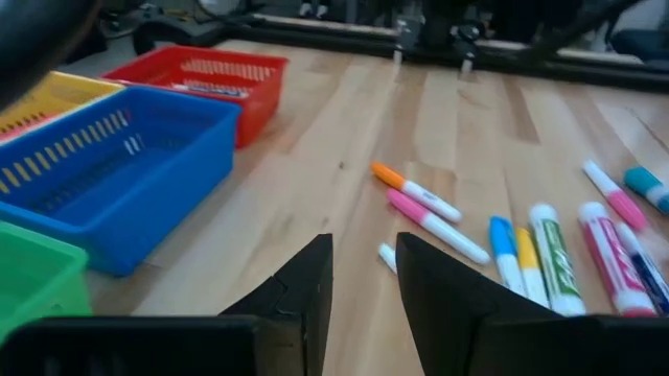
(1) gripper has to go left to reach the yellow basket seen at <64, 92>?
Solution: Yes.
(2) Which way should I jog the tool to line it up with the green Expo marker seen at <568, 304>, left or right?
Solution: right
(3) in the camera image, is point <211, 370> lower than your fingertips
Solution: Yes.
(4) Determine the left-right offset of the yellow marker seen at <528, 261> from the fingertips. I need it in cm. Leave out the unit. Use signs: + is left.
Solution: -11.2
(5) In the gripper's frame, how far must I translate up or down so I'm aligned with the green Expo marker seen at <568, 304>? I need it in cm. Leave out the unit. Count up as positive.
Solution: -6.7
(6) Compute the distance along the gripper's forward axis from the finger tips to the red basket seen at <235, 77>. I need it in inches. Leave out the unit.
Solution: 12.2
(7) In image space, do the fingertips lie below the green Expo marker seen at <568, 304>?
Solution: No.
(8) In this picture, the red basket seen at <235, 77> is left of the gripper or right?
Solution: left
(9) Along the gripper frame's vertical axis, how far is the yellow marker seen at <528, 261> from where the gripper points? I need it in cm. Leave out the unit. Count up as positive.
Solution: -6.1
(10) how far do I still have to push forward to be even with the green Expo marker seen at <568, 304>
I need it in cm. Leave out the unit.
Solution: 5.7
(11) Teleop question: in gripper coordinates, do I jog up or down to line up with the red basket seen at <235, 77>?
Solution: up
